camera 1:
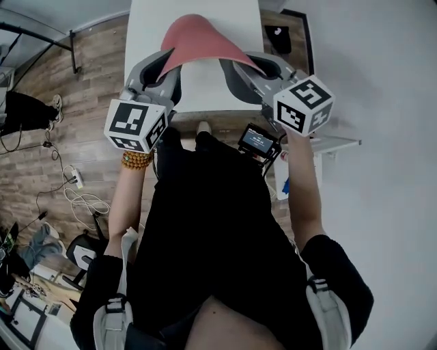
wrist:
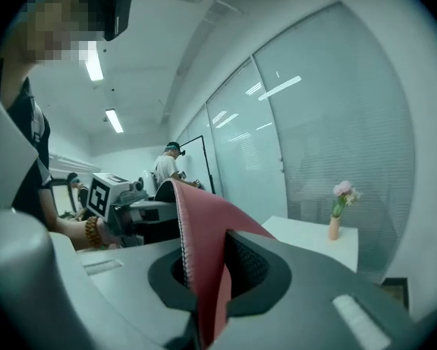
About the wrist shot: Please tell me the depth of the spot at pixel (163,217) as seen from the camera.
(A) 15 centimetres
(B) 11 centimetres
A
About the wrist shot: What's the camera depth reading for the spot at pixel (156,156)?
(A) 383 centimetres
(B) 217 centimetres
A
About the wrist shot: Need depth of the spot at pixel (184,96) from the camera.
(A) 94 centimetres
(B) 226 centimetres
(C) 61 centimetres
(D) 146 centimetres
B
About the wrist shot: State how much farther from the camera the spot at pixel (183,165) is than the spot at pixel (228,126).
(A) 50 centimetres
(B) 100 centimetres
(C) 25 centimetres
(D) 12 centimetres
A
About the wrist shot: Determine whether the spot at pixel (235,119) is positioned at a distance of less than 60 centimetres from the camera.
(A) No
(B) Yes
A
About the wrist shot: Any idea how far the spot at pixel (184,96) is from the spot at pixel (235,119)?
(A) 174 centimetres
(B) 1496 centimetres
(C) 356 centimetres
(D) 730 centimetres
A
